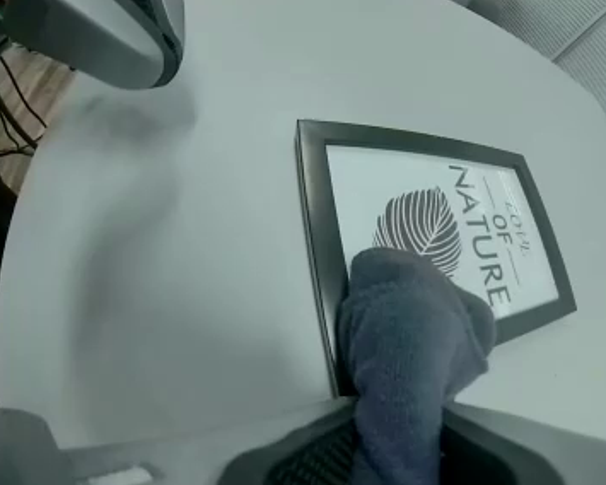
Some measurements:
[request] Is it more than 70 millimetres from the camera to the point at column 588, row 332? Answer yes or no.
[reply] Yes.
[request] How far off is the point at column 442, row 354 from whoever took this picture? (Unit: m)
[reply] 0.075
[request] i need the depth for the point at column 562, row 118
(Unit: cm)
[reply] 26.3
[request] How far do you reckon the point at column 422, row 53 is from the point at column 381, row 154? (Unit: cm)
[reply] 17.9
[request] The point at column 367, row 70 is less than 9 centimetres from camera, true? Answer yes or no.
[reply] No.
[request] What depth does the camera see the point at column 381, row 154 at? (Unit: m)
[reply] 0.165
